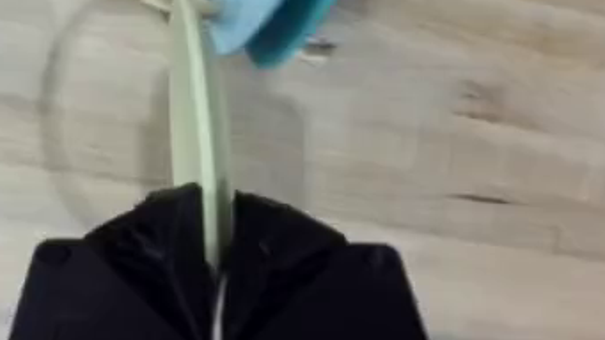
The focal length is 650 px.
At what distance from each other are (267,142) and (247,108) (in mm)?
28

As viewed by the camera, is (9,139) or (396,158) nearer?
(9,139)

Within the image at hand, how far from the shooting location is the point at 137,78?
41.8cm

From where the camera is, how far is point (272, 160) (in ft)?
1.497

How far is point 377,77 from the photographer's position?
18.37 inches

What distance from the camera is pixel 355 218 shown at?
484 millimetres

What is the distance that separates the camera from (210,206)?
17.1cm

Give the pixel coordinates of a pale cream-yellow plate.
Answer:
(197, 115)

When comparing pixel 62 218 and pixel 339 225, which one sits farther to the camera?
pixel 339 225

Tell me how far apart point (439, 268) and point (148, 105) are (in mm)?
252

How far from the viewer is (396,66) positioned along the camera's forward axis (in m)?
0.469

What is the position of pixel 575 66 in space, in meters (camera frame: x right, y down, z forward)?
(0.198, -0.077, 0.510)

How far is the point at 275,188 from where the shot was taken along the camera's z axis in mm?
461

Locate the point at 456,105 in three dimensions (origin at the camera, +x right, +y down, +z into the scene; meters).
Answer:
(0.109, -0.047, 0.489)

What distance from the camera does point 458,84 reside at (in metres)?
0.486

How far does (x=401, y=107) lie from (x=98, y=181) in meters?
0.220

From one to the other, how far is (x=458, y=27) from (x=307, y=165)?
0.474ft

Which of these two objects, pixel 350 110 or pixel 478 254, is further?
pixel 478 254
